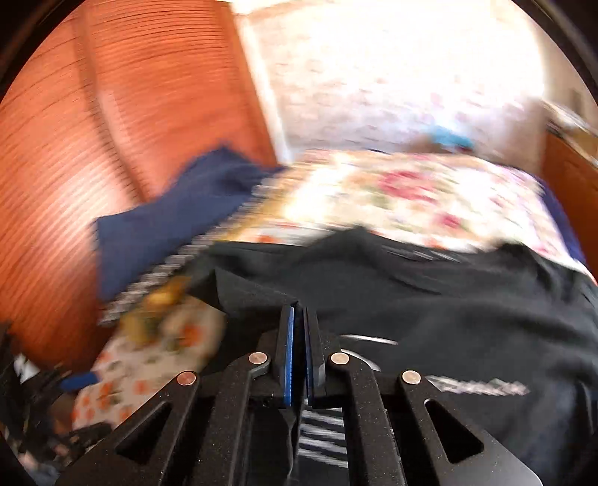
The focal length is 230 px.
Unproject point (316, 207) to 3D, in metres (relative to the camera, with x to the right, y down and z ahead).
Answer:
(0.066, -0.174, 0.842)

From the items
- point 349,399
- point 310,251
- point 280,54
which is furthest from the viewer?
point 280,54

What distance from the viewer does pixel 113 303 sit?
0.232 m

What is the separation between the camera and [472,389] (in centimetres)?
12.2

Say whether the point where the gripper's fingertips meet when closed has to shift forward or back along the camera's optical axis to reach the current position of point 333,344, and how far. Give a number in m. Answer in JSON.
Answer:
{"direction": "back", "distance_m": 0.040}

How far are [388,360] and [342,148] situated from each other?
193.9 cm

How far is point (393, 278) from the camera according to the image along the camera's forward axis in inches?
9.10

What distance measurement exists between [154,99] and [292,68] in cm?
135.5

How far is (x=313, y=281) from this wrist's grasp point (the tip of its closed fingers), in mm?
114

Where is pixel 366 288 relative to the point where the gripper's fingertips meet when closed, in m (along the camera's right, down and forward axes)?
(0.068, -0.003, 0.100)

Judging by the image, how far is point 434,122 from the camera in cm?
130.3

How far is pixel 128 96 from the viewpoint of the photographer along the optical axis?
47.5 cm

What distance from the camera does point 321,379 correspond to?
7.1 cm

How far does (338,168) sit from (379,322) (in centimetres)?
103.0

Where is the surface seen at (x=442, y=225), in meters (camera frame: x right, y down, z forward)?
(0.453, -0.091, 0.628)

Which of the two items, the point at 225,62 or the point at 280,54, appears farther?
the point at 280,54

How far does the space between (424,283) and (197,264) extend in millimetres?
244

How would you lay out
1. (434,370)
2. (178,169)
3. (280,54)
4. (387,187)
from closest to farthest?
(434,370) < (178,169) < (387,187) < (280,54)

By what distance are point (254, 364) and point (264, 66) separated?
7.116 feet

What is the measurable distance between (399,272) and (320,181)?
2.755 feet

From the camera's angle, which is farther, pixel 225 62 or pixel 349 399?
pixel 225 62

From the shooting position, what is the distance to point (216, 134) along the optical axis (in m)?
0.873

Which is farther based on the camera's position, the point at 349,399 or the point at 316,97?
the point at 316,97

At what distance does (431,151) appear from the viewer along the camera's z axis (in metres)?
1.457

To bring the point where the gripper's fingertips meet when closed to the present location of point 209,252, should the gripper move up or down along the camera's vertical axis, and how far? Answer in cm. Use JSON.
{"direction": "up", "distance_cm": 3.9}

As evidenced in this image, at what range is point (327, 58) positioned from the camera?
1.277m

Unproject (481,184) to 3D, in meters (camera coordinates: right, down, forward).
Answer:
(0.784, -0.302, 0.737)
